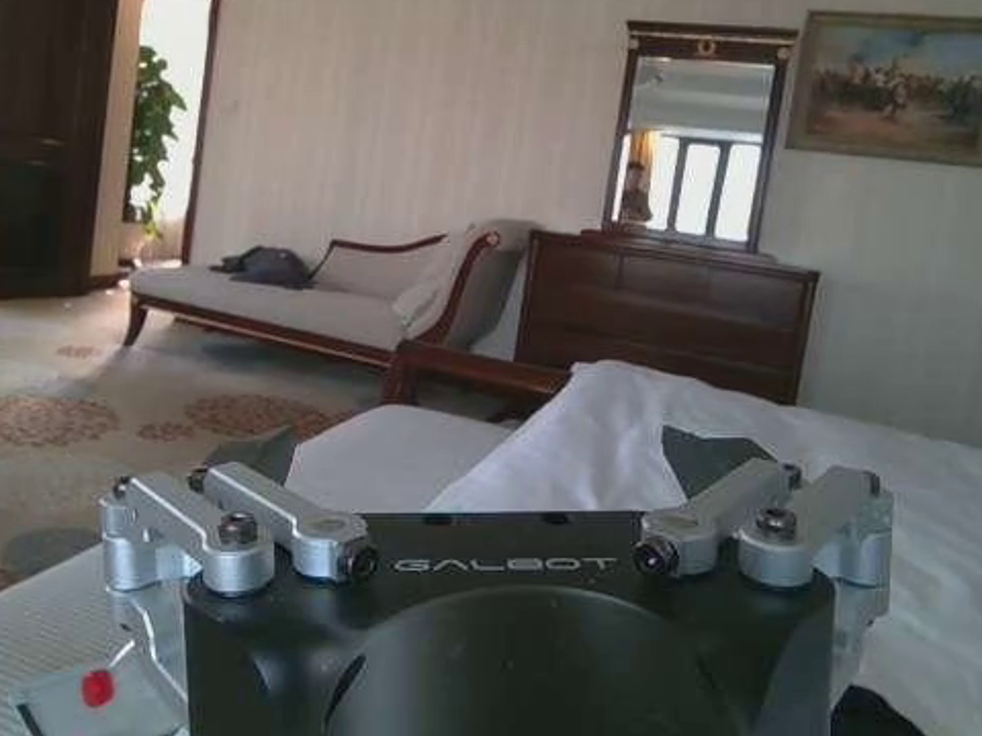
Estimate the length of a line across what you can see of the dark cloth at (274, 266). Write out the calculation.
Physical span ≈ 46.7 cm
Opposite edges: (223, 259), (310, 272)
Span in the image = √((310 - 223)² + (272 - 259)²) = 88 px
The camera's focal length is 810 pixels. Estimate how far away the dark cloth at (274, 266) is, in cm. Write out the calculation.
Distance from the camera = focal length · physical span / span in the image = 810 · 46.7 / 88 = 429.9 cm
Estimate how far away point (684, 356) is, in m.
3.221
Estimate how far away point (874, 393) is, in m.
3.392
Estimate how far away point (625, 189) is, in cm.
370.0
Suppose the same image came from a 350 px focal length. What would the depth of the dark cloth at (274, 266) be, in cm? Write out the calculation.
Distance from the camera = focal length · physical span / span in the image = 350 · 46.7 / 88 = 185.7 cm
